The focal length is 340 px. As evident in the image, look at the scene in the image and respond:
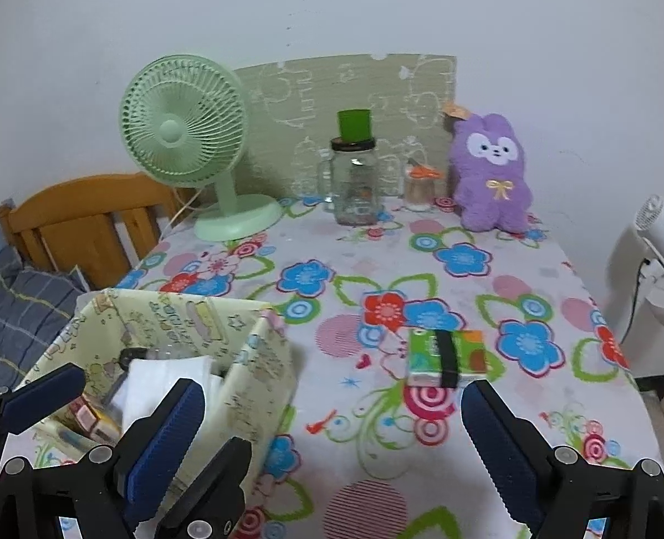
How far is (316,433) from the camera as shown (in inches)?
10.22

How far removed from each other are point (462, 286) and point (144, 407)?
367 millimetres

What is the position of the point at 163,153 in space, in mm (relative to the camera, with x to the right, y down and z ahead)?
(-249, -175, 443)

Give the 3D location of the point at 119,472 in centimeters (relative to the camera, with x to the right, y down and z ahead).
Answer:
(-5.1, 4.7, 5.8)

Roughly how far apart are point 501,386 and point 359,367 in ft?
0.451

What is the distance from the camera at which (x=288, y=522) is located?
194mm

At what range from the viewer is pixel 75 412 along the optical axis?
204 mm

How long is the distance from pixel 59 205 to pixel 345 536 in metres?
1.084

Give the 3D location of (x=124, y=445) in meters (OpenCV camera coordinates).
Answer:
(-0.054, 0.045, 0.068)

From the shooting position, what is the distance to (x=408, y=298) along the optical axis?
396 millimetres

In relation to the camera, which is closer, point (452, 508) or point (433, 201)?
point (452, 508)

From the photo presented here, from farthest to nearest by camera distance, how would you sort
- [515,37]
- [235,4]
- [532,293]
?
[235,4] > [515,37] > [532,293]

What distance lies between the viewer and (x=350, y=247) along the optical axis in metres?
0.508

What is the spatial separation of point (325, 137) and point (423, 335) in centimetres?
46.7

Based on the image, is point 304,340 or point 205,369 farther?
point 304,340

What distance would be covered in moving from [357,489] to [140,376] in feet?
0.605

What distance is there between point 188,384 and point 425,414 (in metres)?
0.223

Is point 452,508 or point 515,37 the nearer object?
point 452,508

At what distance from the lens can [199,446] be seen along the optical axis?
0.513 feet

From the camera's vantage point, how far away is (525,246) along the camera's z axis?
472mm

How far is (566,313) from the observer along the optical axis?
0.341 metres

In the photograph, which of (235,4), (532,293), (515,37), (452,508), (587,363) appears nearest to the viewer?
(452,508)

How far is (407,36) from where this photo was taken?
49.9 centimetres
